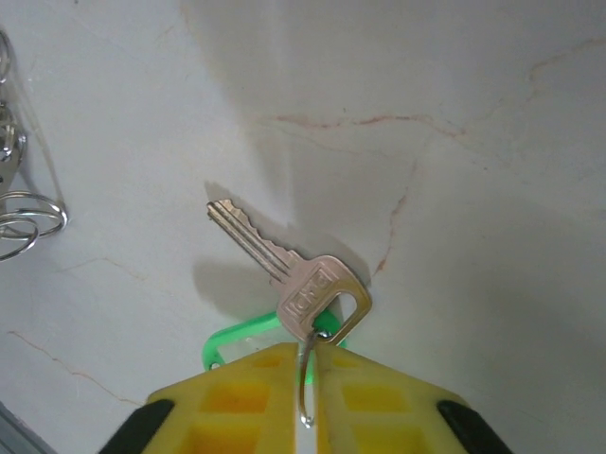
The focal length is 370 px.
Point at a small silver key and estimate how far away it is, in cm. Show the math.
Location: (308, 284)
Edges: (219, 200), (350, 331)
Size in the image = √((350 − 219)² + (331 − 200)²) = 185 px
Real size ≈ 5.1 cm
Distance = focal length × real size / size in the image = 370 × 5.1 / 185 = 10.2 cm
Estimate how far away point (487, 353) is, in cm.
8.6
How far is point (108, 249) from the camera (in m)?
0.14
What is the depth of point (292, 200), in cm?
9.7
